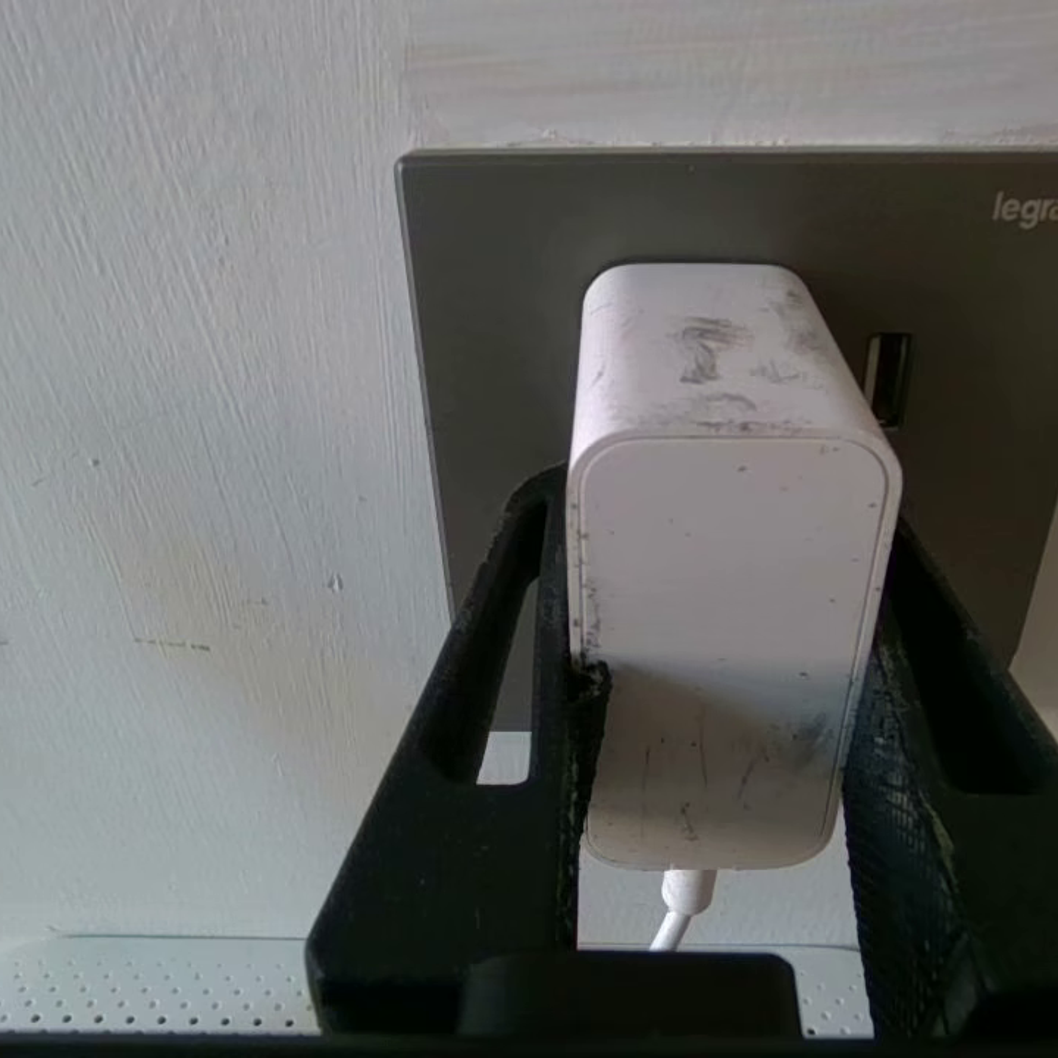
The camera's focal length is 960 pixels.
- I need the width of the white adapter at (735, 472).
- 3.0 centimetres
